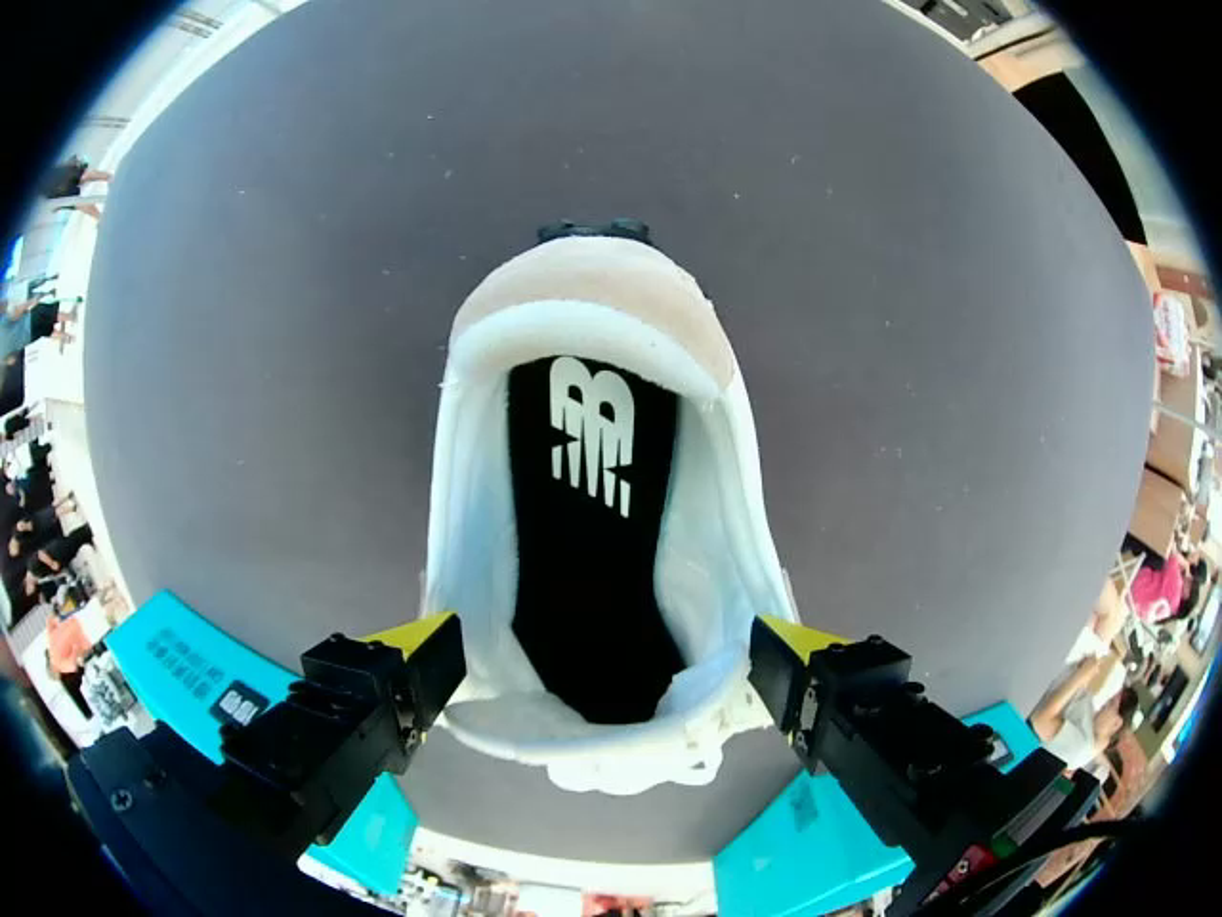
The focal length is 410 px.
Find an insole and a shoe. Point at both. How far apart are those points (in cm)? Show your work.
Insole: at (592, 428), depth ≈ 14.1 cm
Shoe: at (604, 562), depth ≈ 15.4 cm
Difference in the image plane ≈ 5.1 cm
Depth difference = 15.4 - 14.1 = 1.3 cm
Distance = √(difference in the image plane² + depth difference²) = √(5.1² + 1.3²) = 5.3 cm
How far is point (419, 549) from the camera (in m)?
0.206
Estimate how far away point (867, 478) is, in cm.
18.5
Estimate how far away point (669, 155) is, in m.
0.143
